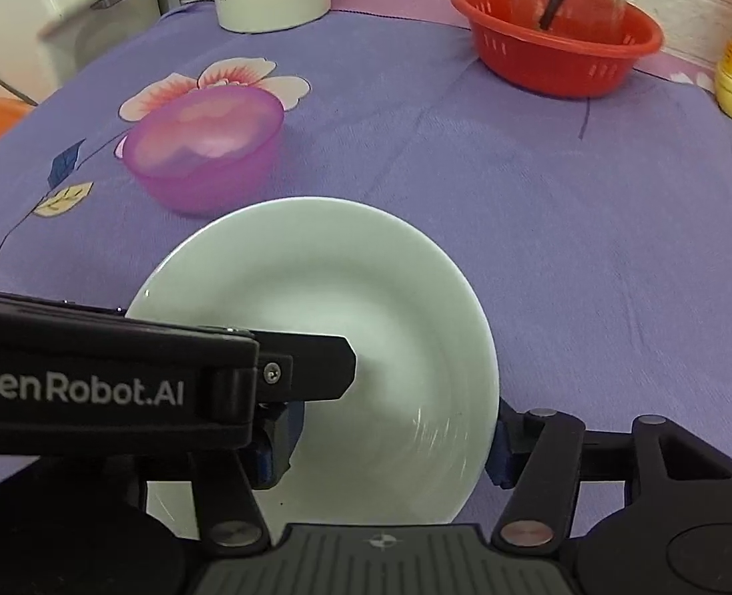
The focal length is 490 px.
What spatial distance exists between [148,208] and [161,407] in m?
0.257

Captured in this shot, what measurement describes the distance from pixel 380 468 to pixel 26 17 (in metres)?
0.647

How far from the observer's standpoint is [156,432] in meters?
0.074

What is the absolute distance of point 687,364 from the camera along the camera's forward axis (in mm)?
210

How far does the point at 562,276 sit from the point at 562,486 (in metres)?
0.201

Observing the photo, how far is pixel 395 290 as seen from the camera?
138 millimetres

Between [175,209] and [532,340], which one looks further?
[175,209]

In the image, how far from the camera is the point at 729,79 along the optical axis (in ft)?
1.079

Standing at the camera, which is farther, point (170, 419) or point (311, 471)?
point (311, 471)

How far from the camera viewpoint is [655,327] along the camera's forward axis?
225mm

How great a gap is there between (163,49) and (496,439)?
52.1 centimetres

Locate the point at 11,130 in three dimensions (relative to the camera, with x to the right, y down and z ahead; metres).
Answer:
(-0.358, -0.160, 0.386)

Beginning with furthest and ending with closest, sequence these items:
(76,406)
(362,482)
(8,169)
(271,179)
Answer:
(8,169) > (271,179) > (362,482) > (76,406)

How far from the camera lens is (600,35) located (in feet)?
1.083

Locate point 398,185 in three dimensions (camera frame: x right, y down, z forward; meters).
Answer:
(0.020, -0.068, 0.296)

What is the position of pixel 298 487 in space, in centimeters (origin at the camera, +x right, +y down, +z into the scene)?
(-1.9, 5.4, 13.4)

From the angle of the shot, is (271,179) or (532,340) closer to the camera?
(532,340)

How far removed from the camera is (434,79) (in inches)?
14.88

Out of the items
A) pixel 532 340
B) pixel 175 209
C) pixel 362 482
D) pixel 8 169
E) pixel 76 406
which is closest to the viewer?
pixel 76 406

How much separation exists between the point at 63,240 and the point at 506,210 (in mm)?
283

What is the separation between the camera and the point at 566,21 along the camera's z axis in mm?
337

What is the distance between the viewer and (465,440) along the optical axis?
11.1cm

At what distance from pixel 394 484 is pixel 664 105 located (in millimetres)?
404
